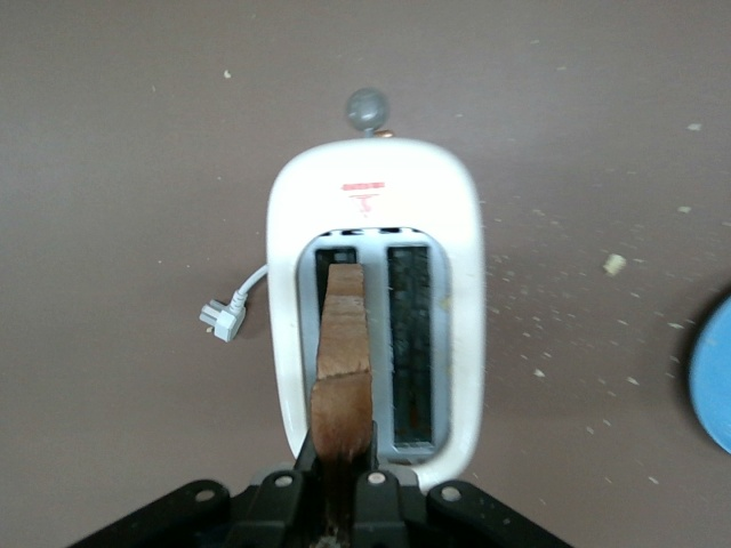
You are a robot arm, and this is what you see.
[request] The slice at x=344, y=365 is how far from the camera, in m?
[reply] 0.148 meters.
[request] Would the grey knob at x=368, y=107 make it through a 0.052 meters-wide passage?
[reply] Yes.
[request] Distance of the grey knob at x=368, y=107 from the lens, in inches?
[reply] 10.1 inches.
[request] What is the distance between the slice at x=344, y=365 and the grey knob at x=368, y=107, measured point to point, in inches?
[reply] 6.6 inches.
